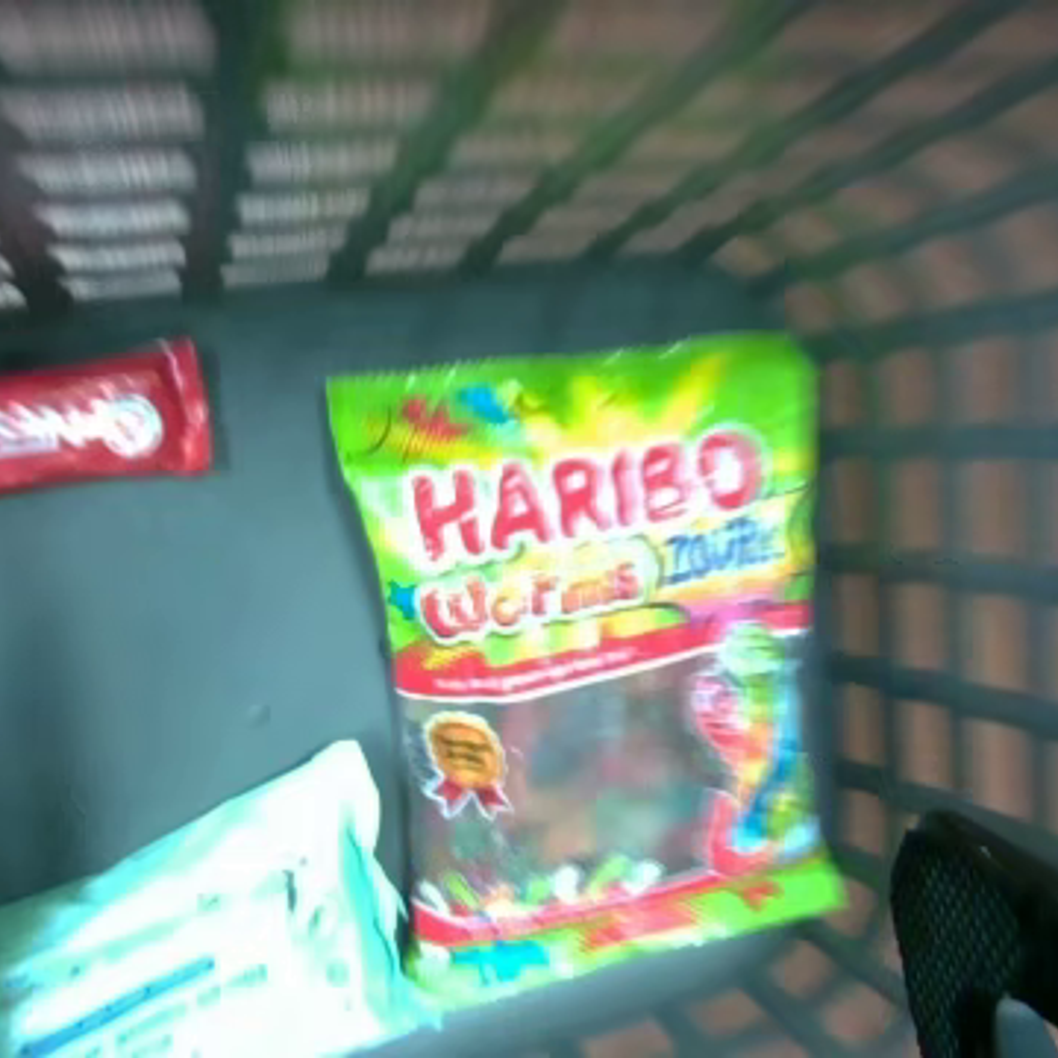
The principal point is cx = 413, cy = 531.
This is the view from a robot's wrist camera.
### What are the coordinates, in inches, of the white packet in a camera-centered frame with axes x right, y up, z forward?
[-2.1, -3.9, 9.8]

